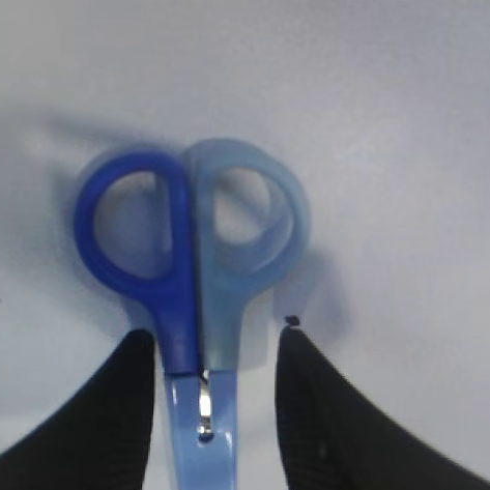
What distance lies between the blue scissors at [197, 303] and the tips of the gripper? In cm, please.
The blue scissors at [197, 303] is 1.6 centimeters away.
